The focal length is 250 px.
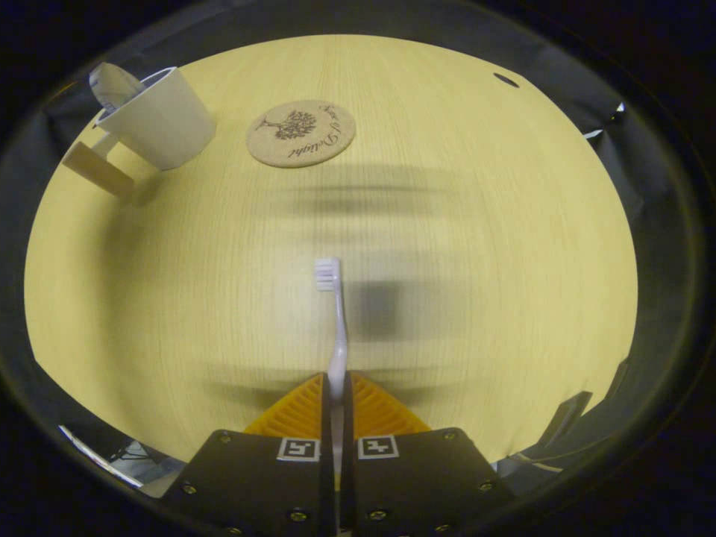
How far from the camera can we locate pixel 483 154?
170 mm

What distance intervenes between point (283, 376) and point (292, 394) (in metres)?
0.030

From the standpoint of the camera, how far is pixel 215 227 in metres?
0.142

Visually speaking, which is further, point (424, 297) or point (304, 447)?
point (424, 297)

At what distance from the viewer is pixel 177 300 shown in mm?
130

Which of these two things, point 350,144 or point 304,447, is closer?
point 304,447

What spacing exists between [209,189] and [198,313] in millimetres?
104

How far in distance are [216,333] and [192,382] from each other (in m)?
0.051

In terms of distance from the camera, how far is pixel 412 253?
0.486 ft

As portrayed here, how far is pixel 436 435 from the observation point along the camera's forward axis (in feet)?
0.204

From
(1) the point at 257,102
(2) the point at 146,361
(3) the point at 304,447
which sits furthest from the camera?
(1) the point at 257,102

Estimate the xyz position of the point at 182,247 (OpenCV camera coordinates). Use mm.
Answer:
(-125, -18, 137)

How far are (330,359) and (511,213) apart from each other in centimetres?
18.1

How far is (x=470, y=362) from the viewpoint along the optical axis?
0.454 ft

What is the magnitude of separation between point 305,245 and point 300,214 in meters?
0.024

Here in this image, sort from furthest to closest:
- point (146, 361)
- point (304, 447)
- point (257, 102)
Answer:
point (257, 102)
point (146, 361)
point (304, 447)

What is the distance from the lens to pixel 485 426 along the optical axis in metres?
0.130

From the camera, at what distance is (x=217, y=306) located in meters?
0.133

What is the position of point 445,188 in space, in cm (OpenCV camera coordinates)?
(6.5, -6.7, 15.9)

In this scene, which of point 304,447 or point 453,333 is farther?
point 453,333

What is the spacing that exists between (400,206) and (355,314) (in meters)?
0.085

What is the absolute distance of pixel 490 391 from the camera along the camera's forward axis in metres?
0.135

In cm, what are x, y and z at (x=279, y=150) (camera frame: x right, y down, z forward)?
(-5.6, -10.1, 15.2)
